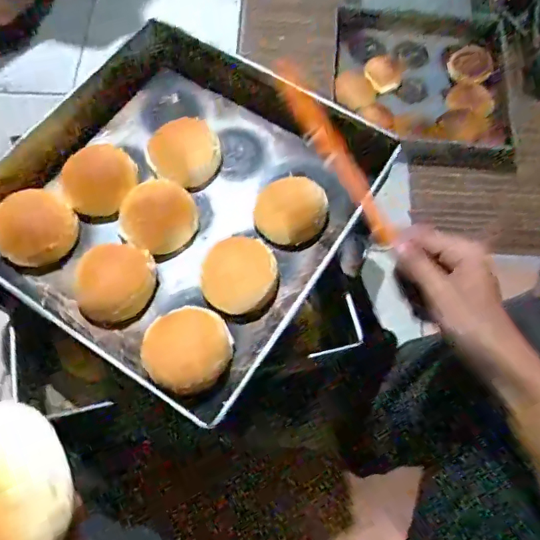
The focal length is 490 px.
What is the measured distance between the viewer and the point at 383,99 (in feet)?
4.037

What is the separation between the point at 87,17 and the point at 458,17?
1036 mm

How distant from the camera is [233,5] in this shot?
4.496 feet

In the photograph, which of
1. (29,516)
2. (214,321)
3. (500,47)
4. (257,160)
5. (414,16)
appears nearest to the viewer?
(29,516)

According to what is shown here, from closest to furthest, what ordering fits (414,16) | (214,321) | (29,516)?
(29,516) < (214,321) < (414,16)

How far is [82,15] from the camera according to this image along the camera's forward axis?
1.438m

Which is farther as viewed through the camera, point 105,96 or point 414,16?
point 414,16

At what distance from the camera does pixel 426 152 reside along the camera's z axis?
3.570ft

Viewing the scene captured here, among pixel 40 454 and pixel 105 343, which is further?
pixel 105 343

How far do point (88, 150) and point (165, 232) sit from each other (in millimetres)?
170

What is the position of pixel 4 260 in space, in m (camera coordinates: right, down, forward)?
(-0.331, -0.011, 0.610)

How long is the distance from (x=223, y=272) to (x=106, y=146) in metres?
0.243

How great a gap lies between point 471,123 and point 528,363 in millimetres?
966

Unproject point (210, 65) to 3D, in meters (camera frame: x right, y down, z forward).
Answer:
(-0.089, -0.306, 0.731)

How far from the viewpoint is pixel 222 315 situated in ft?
1.932

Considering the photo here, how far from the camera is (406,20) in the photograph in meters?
1.322

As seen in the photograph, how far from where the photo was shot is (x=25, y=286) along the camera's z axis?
603 mm

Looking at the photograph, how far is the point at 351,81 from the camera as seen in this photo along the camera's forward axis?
1.226m

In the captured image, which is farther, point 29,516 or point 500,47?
point 500,47

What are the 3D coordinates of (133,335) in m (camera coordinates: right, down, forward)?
(-0.164, 0.079, 0.590)

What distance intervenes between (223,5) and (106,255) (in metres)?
1.090

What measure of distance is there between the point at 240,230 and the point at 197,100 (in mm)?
234

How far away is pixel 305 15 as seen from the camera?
136.3cm
